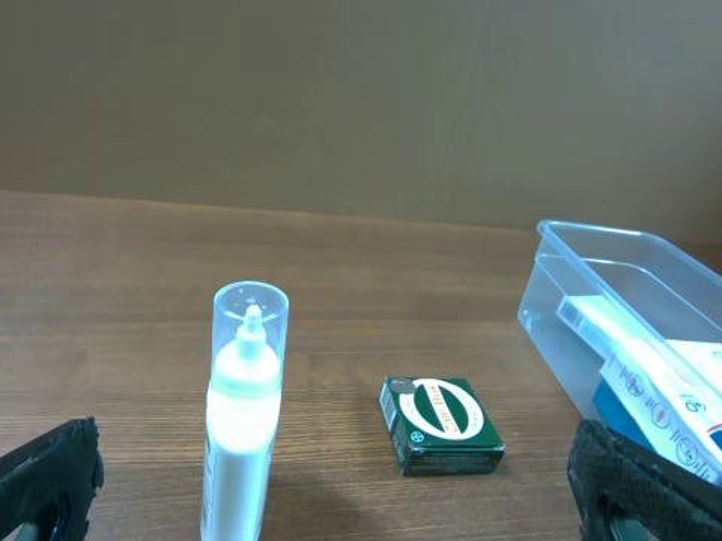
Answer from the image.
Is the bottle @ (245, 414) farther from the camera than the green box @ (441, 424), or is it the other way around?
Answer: green box
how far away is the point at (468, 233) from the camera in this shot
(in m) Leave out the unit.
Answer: 0.661
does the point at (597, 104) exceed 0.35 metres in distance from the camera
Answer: yes
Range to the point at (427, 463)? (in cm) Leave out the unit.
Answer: 30.0
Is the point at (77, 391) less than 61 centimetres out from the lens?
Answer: yes
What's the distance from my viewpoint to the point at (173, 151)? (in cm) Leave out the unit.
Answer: 55.6
